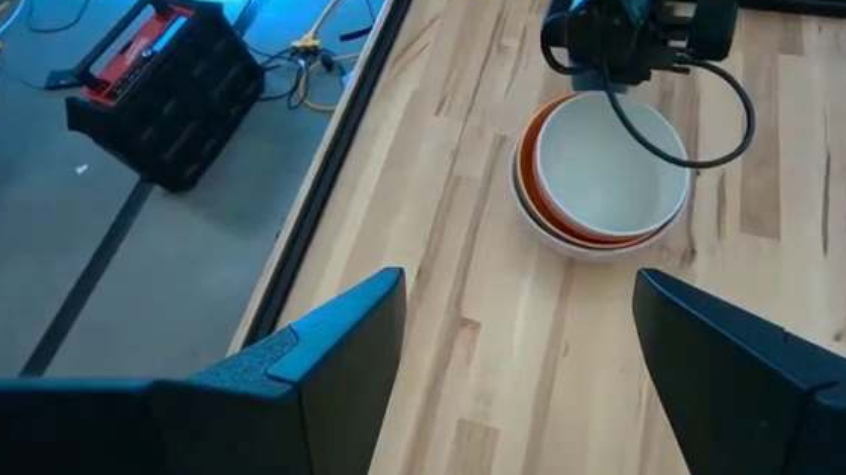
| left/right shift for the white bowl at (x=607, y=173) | 12.8 centimeters to the right |
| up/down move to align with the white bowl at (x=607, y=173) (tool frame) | 8.0 centimeters down |
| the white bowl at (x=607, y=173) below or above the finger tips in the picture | above |
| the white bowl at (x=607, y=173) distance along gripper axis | 39.1 centimeters |
